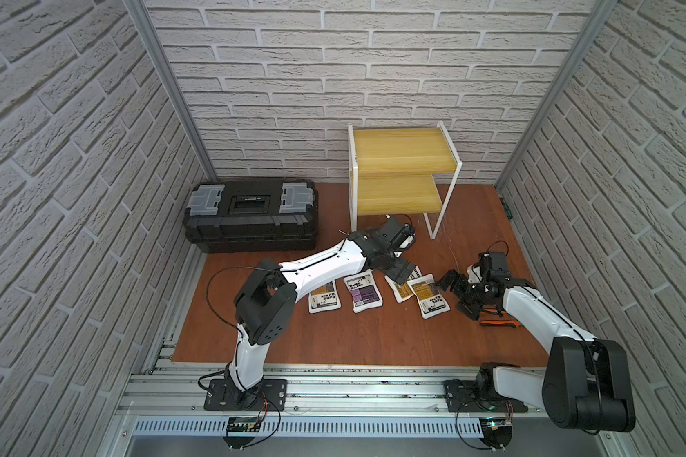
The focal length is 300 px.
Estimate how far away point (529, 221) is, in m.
1.072
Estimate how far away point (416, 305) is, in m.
0.900
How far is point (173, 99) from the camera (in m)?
0.941
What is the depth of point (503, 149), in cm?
113.3
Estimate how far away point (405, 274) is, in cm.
78.3
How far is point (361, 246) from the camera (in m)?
0.622
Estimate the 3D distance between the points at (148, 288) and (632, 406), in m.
1.050
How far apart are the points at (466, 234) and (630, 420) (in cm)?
70.7
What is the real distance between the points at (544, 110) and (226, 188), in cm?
107.0
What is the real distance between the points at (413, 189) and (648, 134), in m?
0.565
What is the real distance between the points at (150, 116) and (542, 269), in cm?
131.9
